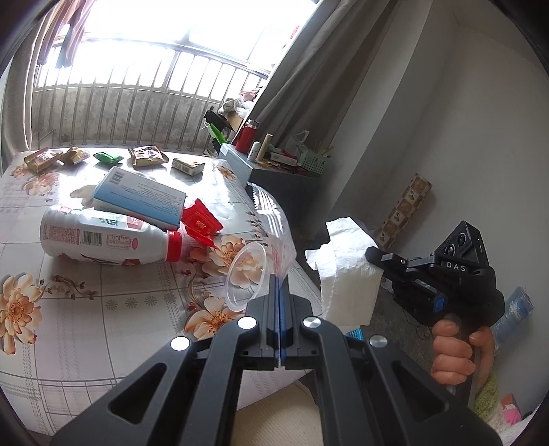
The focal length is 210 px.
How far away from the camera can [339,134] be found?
131.8cm

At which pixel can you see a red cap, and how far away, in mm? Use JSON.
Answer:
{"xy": [174, 246], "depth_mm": 240}

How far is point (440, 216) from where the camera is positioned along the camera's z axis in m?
1.290

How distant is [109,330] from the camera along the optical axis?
14.9 centimetres

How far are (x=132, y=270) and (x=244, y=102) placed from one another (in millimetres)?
1520

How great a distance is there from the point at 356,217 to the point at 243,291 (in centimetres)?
159.8

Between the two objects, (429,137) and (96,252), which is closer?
(96,252)

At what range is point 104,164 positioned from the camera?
37.0cm

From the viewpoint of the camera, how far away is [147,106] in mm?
1446

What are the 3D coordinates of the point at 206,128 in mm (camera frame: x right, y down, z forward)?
(-713, -1064, 1940)

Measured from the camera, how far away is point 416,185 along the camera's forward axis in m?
1.257

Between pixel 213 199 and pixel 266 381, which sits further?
pixel 213 199

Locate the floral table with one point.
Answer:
[86,309]

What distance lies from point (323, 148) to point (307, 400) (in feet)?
4.837

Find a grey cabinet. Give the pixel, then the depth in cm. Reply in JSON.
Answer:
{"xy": [292, 185], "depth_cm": 119.5}

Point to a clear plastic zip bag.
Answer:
[275, 220]

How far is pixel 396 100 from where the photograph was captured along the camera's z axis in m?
1.002

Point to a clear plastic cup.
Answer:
[245, 278]

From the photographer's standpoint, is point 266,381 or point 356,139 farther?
point 356,139

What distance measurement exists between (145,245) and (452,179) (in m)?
1.875

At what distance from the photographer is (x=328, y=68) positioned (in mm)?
1034

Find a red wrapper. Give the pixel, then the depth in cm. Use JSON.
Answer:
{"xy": [201, 223], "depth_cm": 33.2}

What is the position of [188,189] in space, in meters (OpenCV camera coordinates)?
(-0.190, -0.091, 0.433)
